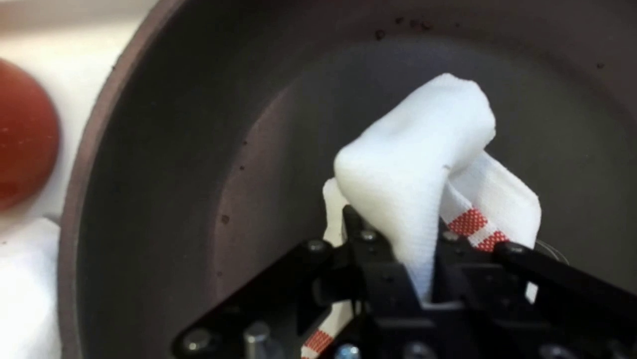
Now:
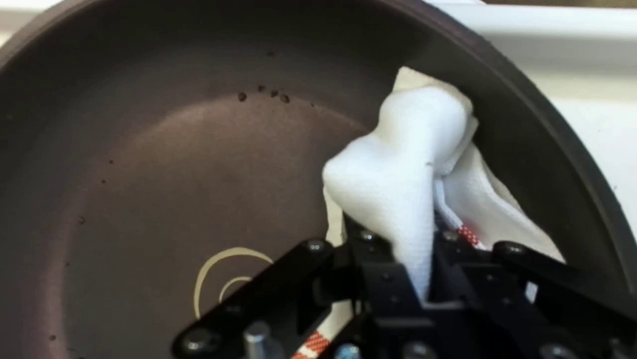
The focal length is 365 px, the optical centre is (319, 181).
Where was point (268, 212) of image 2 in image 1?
hidden
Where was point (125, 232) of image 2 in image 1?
[283, 214]
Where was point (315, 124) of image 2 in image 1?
[463, 43]
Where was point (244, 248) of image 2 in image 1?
hidden
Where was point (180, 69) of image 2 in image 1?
[314, 18]
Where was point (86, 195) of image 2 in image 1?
[224, 188]
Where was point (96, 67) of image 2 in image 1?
[238, 27]
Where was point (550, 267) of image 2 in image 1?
on the gripper
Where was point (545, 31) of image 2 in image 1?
out of view
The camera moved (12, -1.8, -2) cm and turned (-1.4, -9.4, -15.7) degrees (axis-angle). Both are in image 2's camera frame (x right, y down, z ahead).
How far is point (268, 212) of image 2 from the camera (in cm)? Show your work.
Match in image 1: hidden, so can't triangulate
Depth ≈ 19.4 cm
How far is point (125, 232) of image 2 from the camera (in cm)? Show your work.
Match in image 1: (283, 214)
Lens distortion: small
Without the rotation = (283, 214) rotated by (1.4, 9.4, 15.7) degrees = (336, 202)
Parallax in x = 336 − 125 = 211 px
Pixels from centre = 336 − 319 = 17 px
Depth = (focal length × move right − pixels from centre × move ahead) / parallax = (365 × 12 − 17 × (-2)) / 211 = (4380 − (-34)) / 211 = 4414 / 211 = 20.9 cm
